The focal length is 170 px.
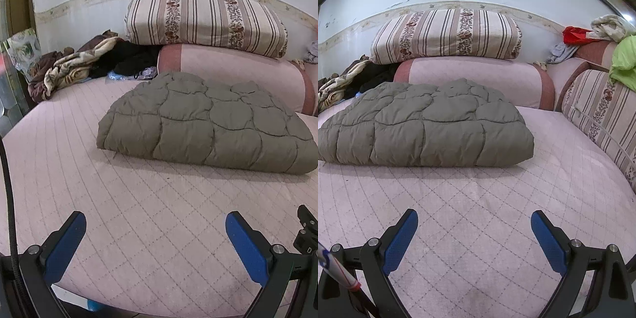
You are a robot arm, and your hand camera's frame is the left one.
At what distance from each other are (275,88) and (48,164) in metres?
0.876

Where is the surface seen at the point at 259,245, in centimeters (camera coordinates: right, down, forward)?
(5.1, 4.3, 6.7)

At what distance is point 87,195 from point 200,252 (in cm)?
21.3

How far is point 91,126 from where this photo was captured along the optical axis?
45.1 centimetres

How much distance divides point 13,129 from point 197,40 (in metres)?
0.851

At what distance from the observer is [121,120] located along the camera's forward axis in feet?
1.049

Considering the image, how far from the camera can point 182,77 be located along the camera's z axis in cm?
44.4

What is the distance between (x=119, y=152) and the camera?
36.8 centimetres

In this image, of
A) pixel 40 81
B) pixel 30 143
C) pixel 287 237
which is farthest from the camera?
pixel 40 81

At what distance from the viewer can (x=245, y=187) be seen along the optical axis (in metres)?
0.303

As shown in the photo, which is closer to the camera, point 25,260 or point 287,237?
point 25,260

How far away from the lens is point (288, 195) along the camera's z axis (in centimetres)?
27.9

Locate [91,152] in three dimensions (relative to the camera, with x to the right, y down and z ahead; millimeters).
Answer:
(-154, -15, 367)

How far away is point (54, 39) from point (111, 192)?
1.144 meters

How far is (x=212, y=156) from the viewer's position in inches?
12.12

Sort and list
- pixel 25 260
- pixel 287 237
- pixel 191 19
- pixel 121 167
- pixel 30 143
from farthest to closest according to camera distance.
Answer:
pixel 191 19 → pixel 30 143 → pixel 121 167 → pixel 287 237 → pixel 25 260

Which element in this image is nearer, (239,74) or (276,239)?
(276,239)

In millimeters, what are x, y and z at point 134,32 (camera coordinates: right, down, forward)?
(-108, -566, 608)

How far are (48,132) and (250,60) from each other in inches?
32.35

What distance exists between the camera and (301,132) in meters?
0.296

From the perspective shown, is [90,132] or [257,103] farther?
[90,132]

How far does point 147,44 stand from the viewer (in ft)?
2.291

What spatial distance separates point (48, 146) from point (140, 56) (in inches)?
23.78
